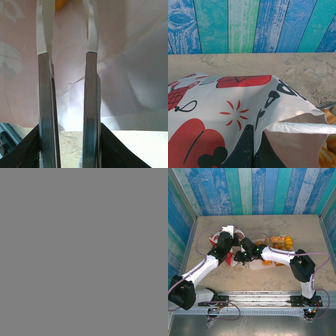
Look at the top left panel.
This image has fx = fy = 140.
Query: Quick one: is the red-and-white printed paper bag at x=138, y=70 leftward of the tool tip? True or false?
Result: false
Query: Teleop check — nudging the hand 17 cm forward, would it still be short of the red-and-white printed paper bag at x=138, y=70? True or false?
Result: false
